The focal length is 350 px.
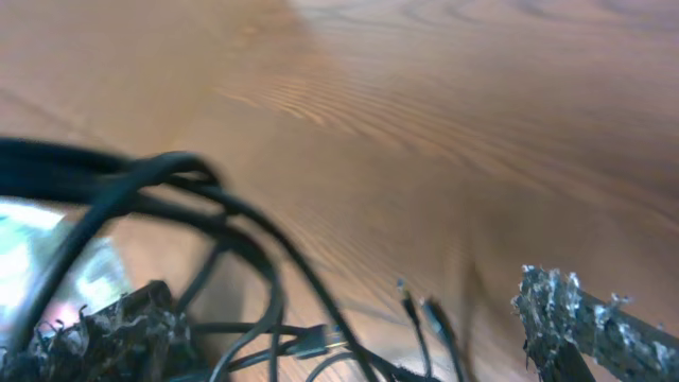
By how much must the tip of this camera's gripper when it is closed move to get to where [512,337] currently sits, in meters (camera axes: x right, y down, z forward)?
(0.150, 0.092, 0.196)

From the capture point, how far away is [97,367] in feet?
0.216

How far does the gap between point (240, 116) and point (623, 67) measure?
0.646 m

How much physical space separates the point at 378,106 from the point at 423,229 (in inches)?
8.62

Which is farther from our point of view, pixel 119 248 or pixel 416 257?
pixel 119 248

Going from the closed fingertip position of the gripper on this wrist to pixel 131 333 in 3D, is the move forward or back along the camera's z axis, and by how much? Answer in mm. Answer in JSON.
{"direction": "back", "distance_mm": 20}

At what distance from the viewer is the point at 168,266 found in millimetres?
642

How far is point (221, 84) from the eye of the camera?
88.8 cm

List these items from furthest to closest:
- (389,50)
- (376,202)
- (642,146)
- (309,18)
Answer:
(309,18)
(389,50)
(376,202)
(642,146)

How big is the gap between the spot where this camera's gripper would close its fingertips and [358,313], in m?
0.305

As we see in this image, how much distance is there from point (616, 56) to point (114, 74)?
92.4 centimetres

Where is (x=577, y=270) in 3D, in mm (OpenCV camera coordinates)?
(203, 68, 287)

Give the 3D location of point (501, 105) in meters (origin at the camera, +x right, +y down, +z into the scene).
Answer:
(0.193, -0.098, 0.400)

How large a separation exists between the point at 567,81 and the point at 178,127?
86.5 cm

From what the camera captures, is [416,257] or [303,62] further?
[303,62]

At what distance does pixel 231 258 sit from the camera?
1.799 ft

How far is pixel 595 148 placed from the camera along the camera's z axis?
322 mm

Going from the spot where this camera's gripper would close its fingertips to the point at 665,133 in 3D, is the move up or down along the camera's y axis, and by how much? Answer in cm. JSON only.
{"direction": "up", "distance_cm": 8.4}

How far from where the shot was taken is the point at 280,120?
65.0 cm

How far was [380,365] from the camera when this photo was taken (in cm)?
34.1

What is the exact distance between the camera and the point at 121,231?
0.828m

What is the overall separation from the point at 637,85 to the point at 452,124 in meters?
0.177

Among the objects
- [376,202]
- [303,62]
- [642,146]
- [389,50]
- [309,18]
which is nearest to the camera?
[642,146]

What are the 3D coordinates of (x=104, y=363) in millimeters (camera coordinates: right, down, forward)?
(-46, 35, 68)

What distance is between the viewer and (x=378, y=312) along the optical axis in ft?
1.211

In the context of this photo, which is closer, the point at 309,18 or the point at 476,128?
the point at 476,128

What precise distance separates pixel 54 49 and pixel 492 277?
35.89 inches
